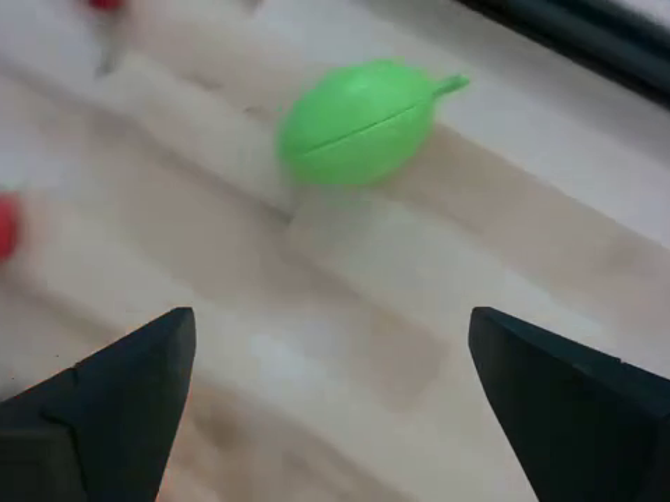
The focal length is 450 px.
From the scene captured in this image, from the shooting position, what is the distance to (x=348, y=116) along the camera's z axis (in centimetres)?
18.1

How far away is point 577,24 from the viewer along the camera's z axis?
201mm

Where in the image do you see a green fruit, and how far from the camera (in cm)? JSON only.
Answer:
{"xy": [356, 124], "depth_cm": 18.1}

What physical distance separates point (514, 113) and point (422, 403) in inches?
5.69

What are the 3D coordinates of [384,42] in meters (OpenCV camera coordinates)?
(0.023, -0.101, 0.221)

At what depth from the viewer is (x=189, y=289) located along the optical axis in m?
0.230

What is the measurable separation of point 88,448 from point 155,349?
0.023 metres

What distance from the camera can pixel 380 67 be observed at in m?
0.185

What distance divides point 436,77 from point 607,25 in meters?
0.072

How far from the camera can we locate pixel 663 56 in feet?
0.654

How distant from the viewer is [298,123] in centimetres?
18.8

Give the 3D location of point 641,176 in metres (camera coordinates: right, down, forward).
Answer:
(0.139, -0.034, 0.216)

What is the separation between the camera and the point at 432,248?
0.222 meters

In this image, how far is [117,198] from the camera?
0.231m

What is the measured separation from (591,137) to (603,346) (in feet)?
0.317
